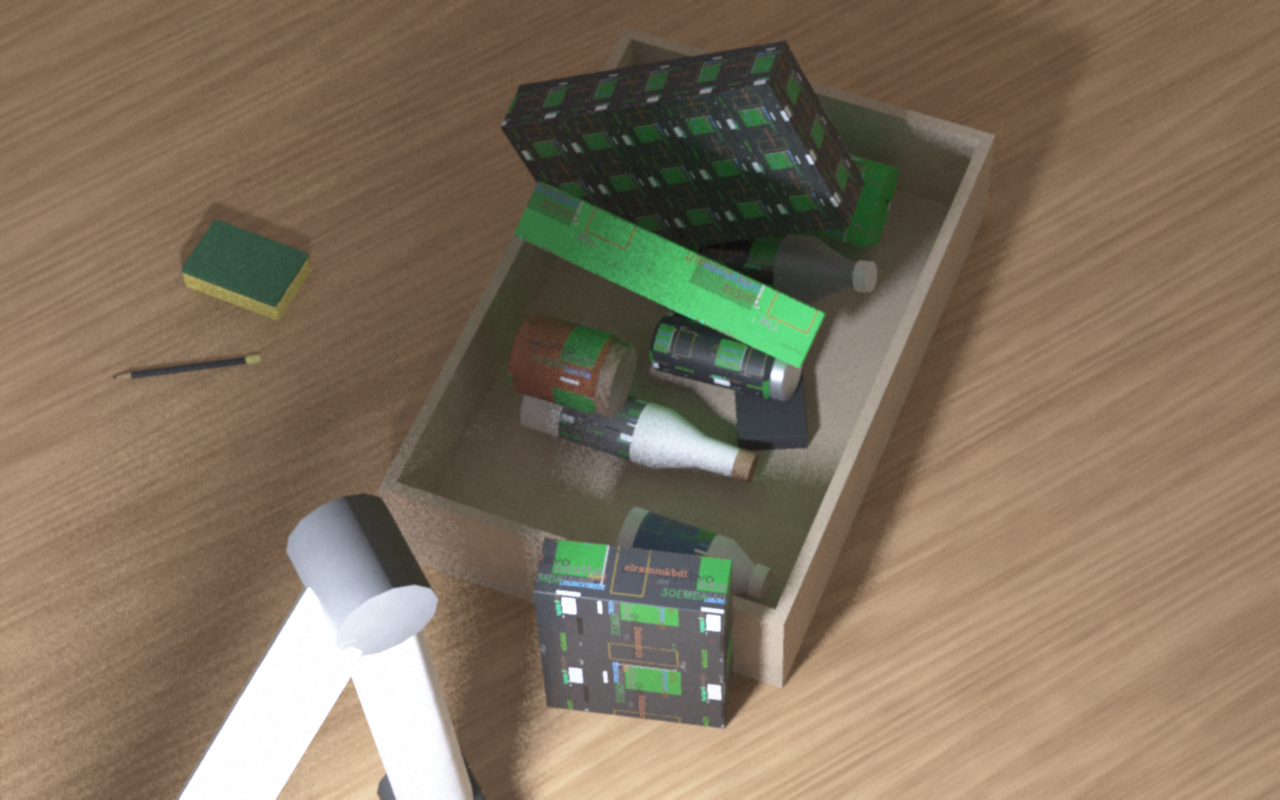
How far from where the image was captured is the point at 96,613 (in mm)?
2781

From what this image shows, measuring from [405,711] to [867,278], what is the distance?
2.565ft

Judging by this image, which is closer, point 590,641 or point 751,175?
point 590,641

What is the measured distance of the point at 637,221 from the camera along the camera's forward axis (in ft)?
9.455

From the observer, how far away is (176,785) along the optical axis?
2.678 metres

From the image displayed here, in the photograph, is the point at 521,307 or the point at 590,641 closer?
the point at 590,641

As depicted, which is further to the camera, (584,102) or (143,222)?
(143,222)

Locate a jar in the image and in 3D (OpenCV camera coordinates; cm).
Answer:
(719,359), at (7.7, -3.9, 283.5)

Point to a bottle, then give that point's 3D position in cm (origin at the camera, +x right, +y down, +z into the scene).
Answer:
[641,436], at (0.1, 3.5, 280.8)

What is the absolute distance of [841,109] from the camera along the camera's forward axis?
2962 millimetres

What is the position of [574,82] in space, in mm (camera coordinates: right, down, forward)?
(-63, -307, 2827)

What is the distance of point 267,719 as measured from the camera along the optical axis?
213.8 cm

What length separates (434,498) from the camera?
270.1 centimetres

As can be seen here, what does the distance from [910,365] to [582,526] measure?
1.173 ft

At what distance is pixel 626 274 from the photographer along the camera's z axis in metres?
2.633

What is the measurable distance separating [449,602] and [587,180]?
0.434 m

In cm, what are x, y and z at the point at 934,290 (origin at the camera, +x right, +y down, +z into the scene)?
(28.7, -10.7, 285.4)

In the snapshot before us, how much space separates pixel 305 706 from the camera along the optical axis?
214.0cm

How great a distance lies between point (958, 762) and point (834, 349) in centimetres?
46.8
